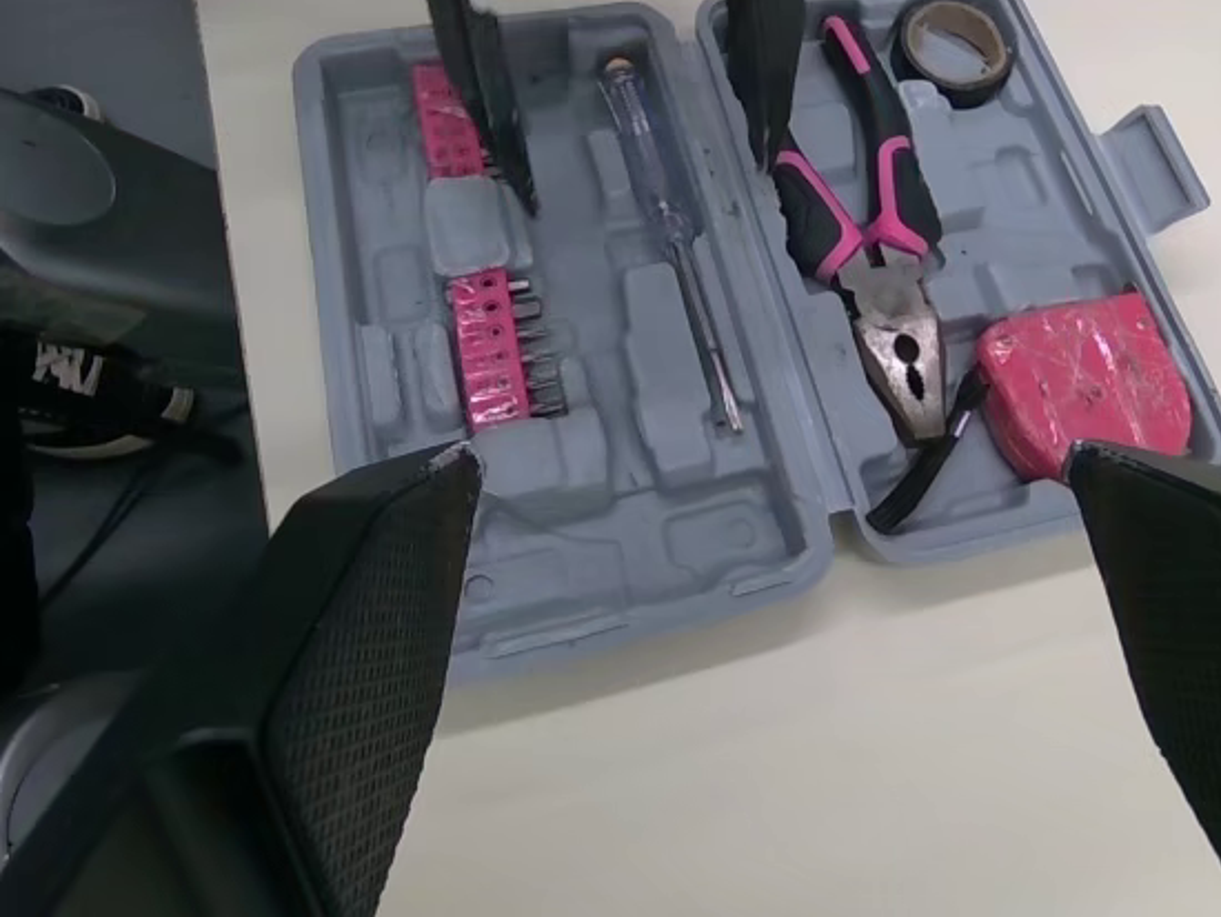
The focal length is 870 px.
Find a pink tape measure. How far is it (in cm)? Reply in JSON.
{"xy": [1093, 385], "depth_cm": 25.0}
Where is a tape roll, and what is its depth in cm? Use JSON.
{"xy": [962, 43], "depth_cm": 31.4}
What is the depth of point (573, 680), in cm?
21.8
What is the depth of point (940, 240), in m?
0.276
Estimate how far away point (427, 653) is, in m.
0.082
